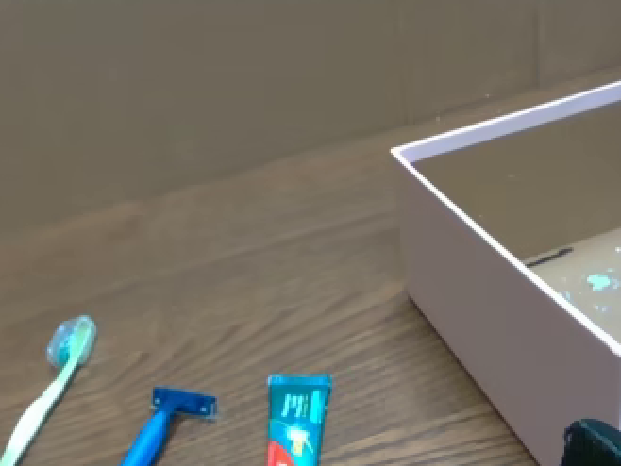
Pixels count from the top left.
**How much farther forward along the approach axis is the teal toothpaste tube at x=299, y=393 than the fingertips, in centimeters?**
18.7 centimeters

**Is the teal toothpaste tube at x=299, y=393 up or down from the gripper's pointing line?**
Down

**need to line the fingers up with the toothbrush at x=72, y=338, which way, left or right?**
Left

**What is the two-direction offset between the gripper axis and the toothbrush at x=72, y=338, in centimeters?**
Left by 13.2 centimeters; down by 18.0 centimeters

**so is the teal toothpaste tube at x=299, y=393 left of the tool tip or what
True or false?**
False

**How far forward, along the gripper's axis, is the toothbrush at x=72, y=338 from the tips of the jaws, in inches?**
10.6 inches

